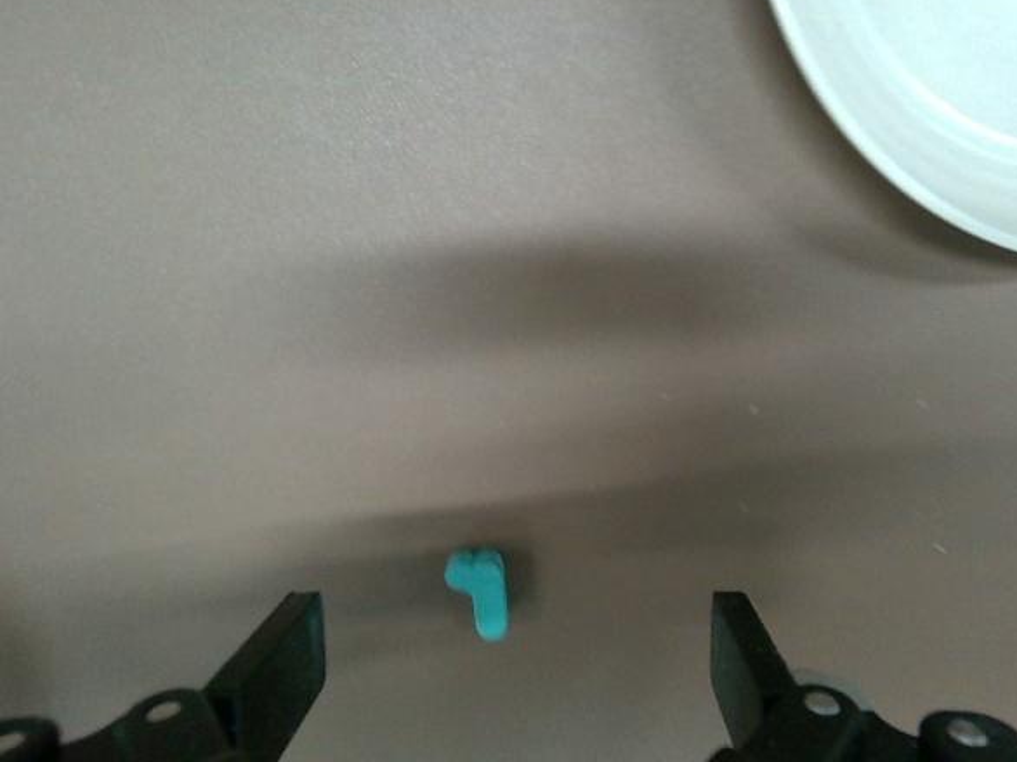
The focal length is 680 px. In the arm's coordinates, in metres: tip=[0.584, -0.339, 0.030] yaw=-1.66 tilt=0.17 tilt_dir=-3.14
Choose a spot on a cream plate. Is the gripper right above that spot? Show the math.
Cream plate: at (950, 45)
Where the gripper would land: (523, 526)
Offset right in the picture ≈ 0.114 m
Offset up in the picture ≈ 0.131 m
Picture right, in the arm's axes = (cos(yaw), sin(yaw)) = (cos(-1.66), sin(-1.66)) = (-0.089, -0.996)
Picture up, in the arm's axes = (-sin(yaw), cos(yaw)) = (0.996, -0.089)
Move = offset right × picture right + offset up × picture up = 0.114 × (-0.089, -0.996) + 0.131 × (0.996, -0.089) = (0.120, -0.125) m
New position = tip + move = (0.584, -0.339) + (0.120, -0.125) = (0.704, -0.464) m
Distance to move = √(0.120² + (-0.125)²) = 0.173 m
Lined up (within 0.02 m)? 0.173 ≥ 0.02, so no
